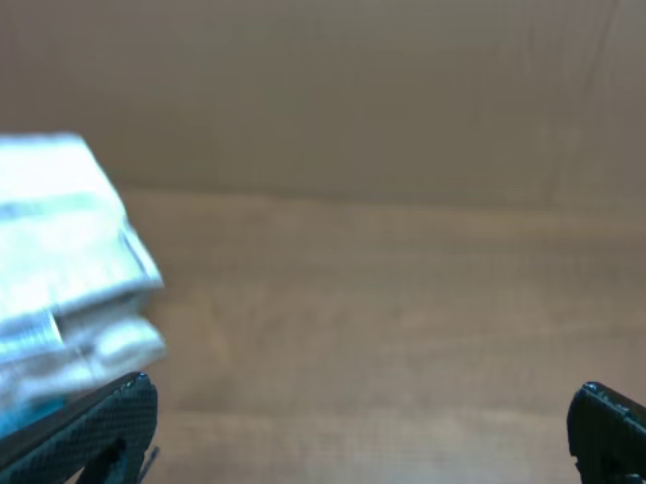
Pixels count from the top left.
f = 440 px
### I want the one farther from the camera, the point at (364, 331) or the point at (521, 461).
Farther: the point at (364, 331)

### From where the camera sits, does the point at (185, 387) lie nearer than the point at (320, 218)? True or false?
True

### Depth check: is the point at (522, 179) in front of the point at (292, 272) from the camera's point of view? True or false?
False

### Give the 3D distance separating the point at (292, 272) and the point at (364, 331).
Straight line: 0.118 m.

